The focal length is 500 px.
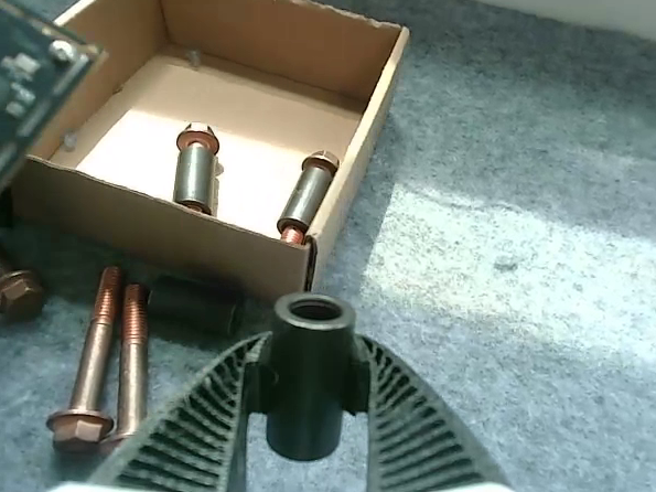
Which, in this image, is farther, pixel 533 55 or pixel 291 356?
pixel 533 55

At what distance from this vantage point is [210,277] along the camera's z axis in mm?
210

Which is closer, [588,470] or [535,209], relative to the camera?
[588,470]

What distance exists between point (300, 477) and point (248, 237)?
0.09 m

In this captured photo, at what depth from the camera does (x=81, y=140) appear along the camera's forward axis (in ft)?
0.84

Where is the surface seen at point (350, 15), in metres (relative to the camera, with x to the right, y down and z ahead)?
(0.012, -0.122, 0.266)

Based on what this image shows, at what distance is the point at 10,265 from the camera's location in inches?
8.19

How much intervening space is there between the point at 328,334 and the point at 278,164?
17.1 centimetres

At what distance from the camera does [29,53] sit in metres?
0.11

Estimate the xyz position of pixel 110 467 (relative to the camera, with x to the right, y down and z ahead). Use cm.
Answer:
(-3.3, 3.4, 7.6)

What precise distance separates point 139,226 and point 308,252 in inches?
2.84

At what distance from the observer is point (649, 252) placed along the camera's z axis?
25.6 centimetres

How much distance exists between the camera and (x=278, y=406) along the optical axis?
111 millimetres

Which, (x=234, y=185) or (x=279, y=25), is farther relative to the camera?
(x=279, y=25)

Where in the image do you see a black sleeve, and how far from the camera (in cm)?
(194, 305), 19.6 cm

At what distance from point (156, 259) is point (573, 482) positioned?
18.8 centimetres

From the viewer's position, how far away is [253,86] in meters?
0.30

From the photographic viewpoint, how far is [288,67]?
298mm
